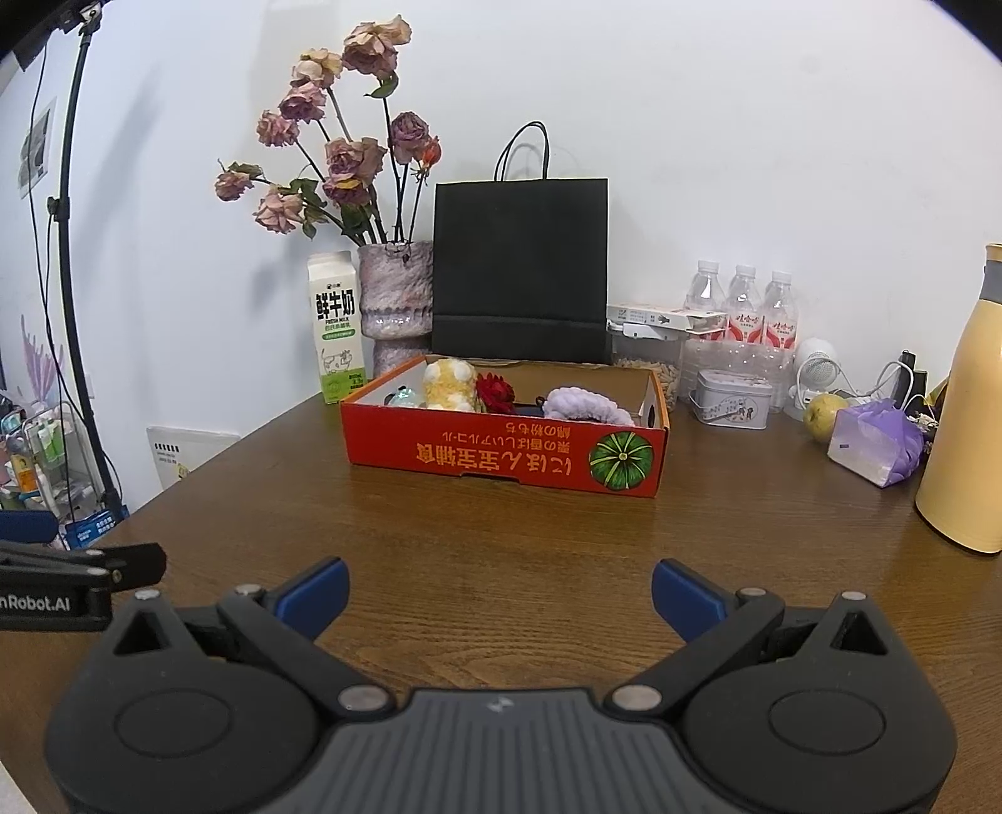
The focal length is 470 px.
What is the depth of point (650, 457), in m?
0.40
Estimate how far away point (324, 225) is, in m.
0.74
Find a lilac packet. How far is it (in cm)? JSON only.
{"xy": [877, 442], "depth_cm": 41.5}
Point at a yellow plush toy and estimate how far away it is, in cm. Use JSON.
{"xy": [448, 386], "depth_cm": 48.0}
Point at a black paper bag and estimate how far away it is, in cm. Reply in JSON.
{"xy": [520, 270], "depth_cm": 60.0}
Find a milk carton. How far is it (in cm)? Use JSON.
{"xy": [335, 326], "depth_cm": 64.3}
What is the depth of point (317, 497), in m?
0.42
